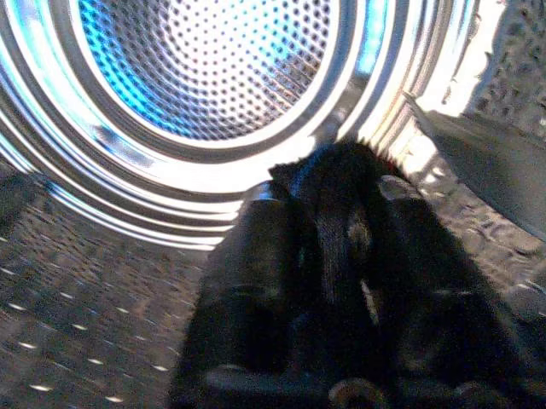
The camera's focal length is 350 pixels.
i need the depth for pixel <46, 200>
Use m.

I'd say 0.443 m.

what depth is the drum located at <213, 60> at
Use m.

Roughly 0.437 m.

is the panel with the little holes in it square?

no, the panel with the holes is round.

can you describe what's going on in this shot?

the camera is looking into a shiny metal drum, like the inside of a washer or dryer, with a round panel full of holes at the back. a dark gripper reaches in from the bottom, with something dark and fuzzy-looking around its tip. the metal has bright glare and some bluish reflections.

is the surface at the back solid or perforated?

it's perforated, with lots of small holes all over it.

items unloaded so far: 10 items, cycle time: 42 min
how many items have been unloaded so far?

10 items

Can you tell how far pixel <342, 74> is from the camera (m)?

0.424 m from the camera.

